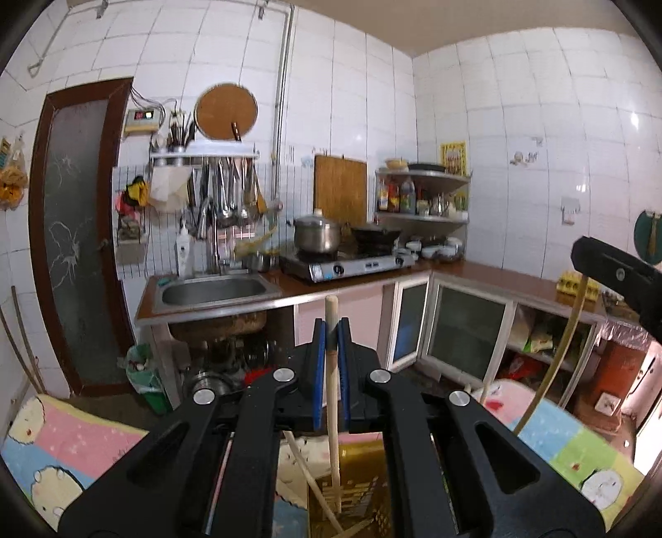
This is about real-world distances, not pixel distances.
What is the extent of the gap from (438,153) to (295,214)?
1.36 m

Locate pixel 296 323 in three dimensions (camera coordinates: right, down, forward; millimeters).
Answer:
(-139, 245, 1020)

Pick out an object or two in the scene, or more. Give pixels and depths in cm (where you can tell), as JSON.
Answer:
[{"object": "sink", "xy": [211, 290], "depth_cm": 101.0}, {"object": "glass door", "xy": [75, 232]}, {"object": "pastel cartoon cloth", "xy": [70, 439]}, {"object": "pale wooden chopstick", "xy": [333, 414]}, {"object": "pot", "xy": [319, 236], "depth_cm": 121.6}, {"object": "yellow slotted utensil holder", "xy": [352, 488]}]

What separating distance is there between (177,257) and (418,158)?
2073 millimetres

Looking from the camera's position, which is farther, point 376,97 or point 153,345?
point 376,97

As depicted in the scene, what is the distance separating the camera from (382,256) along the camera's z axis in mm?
1355

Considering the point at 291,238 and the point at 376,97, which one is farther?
the point at 376,97

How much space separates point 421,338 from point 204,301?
52.12 inches

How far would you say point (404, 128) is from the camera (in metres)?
1.96

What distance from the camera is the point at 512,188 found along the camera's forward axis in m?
1.44

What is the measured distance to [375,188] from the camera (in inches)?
73.75

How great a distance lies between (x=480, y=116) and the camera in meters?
1.51

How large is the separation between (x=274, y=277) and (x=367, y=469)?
1.10 meters

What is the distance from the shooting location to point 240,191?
1.28m

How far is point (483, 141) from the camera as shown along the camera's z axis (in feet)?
5.08

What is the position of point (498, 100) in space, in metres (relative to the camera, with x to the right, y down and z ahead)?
(1.282, -1.244, 1.337)

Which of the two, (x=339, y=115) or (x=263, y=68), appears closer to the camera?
(x=263, y=68)

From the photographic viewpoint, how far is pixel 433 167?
167.7cm
